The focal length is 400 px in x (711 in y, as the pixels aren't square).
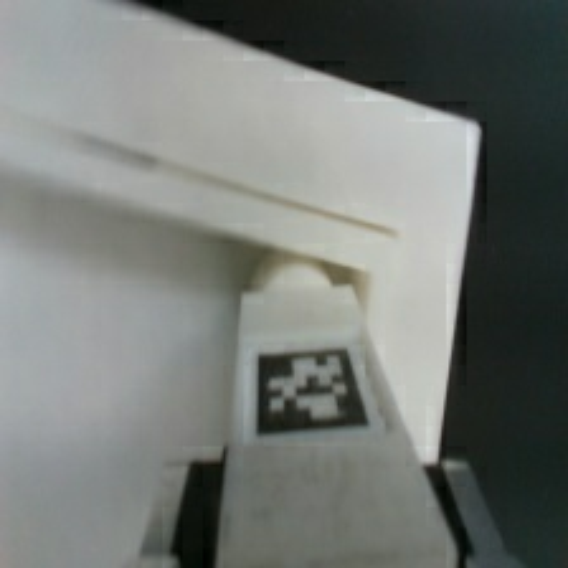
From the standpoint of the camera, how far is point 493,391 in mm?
155

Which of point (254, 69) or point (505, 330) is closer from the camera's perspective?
point (254, 69)

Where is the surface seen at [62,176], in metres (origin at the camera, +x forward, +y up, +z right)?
(0.106, 0.015, -0.059)

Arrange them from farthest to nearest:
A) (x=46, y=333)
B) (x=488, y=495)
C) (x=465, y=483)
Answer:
(x=488, y=495) > (x=46, y=333) > (x=465, y=483)

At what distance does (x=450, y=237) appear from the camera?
11.8cm

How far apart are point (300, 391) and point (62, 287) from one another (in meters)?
0.097

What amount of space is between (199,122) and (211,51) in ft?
0.036

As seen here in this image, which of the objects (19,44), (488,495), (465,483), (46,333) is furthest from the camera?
(488,495)

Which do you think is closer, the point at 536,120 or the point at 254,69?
the point at 254,69

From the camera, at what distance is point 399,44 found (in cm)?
13.7

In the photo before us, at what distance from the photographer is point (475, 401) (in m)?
0.155

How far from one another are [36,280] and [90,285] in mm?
17

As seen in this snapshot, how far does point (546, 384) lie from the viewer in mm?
157

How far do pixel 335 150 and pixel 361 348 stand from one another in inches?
1.51

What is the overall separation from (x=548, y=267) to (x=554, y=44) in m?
0.045

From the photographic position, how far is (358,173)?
4.46 inches

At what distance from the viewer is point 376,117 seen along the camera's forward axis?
0.112 m

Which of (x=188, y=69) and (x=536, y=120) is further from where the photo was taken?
(x=536, y=120)

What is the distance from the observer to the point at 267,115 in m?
0.109

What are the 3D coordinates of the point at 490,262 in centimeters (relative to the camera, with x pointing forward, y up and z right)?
(14.9, 0.4, 7.5)

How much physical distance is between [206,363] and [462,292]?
95mm

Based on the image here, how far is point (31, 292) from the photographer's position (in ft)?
0.440

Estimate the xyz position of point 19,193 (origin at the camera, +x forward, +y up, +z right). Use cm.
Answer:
(13.0, 1.6, -8.7)
